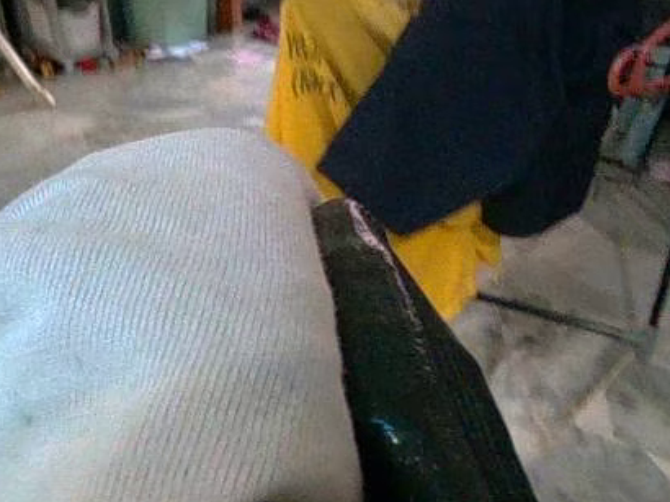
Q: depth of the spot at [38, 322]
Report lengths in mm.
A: 61 mm
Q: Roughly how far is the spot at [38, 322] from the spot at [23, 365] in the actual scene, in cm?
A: 0.4 cm
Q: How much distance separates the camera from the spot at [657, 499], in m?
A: 1.021 m
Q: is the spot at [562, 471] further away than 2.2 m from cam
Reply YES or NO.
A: NO
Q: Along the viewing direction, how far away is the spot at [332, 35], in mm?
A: 721 mm
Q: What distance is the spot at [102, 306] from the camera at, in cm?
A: 5.9 cm
